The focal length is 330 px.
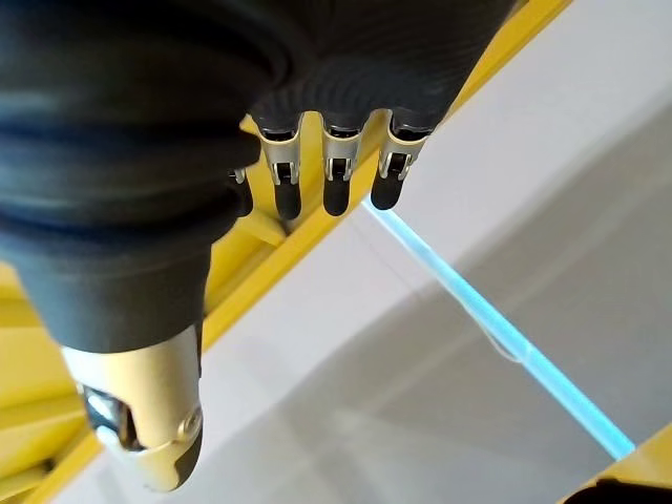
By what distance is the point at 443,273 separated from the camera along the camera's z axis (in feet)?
2.156

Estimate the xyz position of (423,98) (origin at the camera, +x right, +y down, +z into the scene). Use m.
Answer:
(0.029, -0.047, 0.093)

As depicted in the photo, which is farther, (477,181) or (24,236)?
(477,181)

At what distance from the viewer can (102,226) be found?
2.47 inches

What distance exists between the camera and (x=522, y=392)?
0.587 m

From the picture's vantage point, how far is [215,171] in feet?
0.225

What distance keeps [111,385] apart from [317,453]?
0.703 m

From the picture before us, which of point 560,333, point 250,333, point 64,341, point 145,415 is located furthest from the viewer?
point 250,333

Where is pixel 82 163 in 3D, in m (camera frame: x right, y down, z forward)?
(-0.039, -0.017, 0.054)

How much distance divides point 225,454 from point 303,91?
2.818 feet

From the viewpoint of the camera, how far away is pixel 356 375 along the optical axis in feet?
2.253

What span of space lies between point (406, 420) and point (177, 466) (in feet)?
1.942

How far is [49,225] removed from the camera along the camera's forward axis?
0.061m

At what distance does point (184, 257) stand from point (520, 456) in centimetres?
71.0

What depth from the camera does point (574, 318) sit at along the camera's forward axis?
1.894 feet

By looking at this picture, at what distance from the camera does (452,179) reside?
26.66 inches

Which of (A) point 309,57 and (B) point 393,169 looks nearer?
(A) point 309,57

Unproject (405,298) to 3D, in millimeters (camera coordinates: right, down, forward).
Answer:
(174, 62, 673)

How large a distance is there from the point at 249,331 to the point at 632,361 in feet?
2.372

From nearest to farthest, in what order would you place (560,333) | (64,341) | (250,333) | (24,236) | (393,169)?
(24,236), (64,341), (393,169), (560,333), (250,333)

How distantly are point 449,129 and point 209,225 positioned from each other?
2.405 ft

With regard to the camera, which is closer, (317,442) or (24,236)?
(24,236)

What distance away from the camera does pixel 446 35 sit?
0.241 feet
